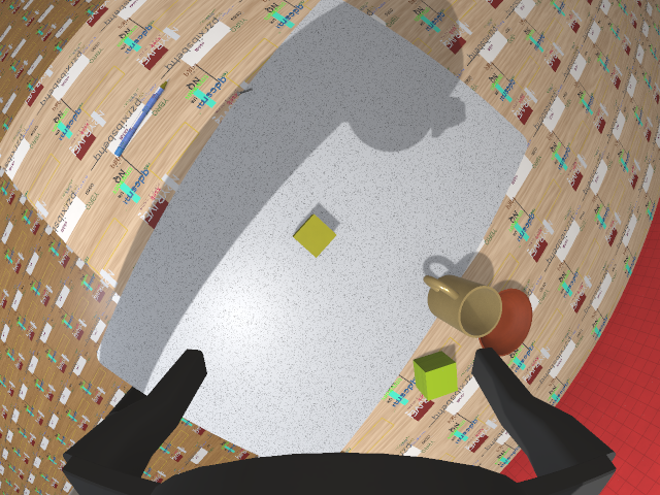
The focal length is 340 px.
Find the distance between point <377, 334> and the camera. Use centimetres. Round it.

45 centimetres

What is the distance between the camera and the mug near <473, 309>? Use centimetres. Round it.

44 centimetres

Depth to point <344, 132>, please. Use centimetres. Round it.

43 centimetres

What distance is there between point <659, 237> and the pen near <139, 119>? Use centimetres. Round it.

101 centimetres

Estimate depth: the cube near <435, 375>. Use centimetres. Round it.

42 centimetres

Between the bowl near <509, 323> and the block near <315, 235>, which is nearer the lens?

the block

